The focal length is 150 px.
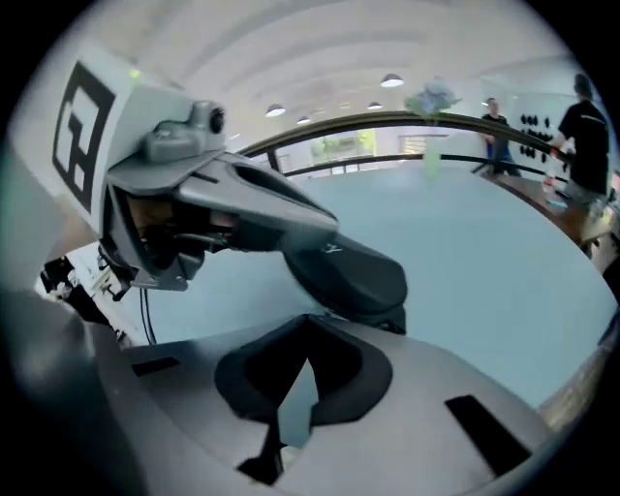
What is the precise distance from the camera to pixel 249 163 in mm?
116

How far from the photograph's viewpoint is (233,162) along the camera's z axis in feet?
0.342

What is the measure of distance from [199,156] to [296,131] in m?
0.788

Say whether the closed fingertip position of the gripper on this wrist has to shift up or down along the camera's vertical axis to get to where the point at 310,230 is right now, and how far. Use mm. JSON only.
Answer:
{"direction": "up", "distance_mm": 63}

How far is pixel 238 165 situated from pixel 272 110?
4.907 meters

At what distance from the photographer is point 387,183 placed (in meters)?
0.418

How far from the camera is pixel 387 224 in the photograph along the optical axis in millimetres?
244

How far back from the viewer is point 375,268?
0.107 metres

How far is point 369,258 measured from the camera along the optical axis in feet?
0.360

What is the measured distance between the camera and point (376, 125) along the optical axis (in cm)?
56.4

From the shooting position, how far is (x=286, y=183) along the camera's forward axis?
0.390ft

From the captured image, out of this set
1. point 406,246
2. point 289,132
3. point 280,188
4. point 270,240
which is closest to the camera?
point 270,240

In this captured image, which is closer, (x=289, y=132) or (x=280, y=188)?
(x=280, y=188)

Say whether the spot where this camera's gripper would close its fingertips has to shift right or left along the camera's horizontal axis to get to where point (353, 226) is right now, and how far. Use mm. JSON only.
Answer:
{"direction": "right", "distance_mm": 87}

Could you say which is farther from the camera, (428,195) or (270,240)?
(428,195)

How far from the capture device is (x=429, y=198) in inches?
11.30

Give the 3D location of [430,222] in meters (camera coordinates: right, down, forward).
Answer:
(0.215, -0.037, 0.217)

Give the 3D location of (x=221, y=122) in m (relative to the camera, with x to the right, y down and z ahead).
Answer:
(-0.071, -0.097, 0.086)

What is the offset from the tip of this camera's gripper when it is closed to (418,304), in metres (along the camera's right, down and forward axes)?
(0.116, 0.009, 0.014)

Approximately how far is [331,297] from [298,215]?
0.069m

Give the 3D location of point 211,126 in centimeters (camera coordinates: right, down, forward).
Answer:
(-7.7, -9.1, 8.3)

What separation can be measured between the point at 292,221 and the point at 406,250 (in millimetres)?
173

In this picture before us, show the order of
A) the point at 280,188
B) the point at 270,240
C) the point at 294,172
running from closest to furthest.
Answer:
the point at 270,240, the point at 280,188, the point at 294,172

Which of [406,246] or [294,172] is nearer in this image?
[406,246]

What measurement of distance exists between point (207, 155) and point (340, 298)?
0.503 feet

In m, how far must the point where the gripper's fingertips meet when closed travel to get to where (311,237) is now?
0.058
